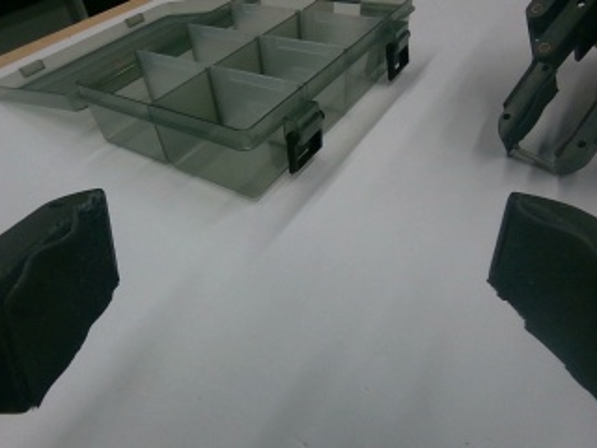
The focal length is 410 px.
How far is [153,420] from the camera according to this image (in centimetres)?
13.3

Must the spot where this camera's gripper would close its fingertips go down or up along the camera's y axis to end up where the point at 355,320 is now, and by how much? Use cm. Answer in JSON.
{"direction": "down", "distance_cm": 4.2}

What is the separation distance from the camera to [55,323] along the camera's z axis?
0.069 m

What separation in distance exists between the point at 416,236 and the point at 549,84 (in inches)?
4.29

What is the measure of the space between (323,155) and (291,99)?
47 millimetres

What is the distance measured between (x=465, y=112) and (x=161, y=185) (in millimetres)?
190

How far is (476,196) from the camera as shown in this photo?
0.666ft

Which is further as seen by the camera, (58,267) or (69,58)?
(69,58)

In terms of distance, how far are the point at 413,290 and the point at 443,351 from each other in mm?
27

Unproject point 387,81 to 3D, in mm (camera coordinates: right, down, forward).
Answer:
(63, -102, 293)

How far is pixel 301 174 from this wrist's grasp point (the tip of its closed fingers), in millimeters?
117

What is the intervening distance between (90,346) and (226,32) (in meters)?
0.215

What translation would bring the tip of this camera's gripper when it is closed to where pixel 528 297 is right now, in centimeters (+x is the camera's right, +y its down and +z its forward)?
(4.6, 1.9, -2.7)

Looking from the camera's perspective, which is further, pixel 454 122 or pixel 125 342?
pixel 454 122

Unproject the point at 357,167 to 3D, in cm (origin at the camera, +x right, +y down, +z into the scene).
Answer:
(3.2, -3.1, 22.5)

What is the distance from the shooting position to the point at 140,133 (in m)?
0.226

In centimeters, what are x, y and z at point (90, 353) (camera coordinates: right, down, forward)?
(-8.1, 5.0, 15.2)

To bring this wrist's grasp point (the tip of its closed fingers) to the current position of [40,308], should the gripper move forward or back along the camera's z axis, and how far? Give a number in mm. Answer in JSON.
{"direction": "back", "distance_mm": 42}

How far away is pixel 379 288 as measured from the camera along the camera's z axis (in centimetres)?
16.7

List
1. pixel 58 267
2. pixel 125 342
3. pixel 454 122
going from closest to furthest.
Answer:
pixel 58 267 → pixel 125 342 → pixel 454 122

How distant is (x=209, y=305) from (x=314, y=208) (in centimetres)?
7.2

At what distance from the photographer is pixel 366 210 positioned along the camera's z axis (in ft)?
0.659

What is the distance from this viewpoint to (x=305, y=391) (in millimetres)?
139

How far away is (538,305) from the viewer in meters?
0.079

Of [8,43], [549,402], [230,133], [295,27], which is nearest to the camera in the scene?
[549,402]

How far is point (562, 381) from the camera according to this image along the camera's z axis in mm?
138

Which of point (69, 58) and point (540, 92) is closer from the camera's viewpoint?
point (540, 92)
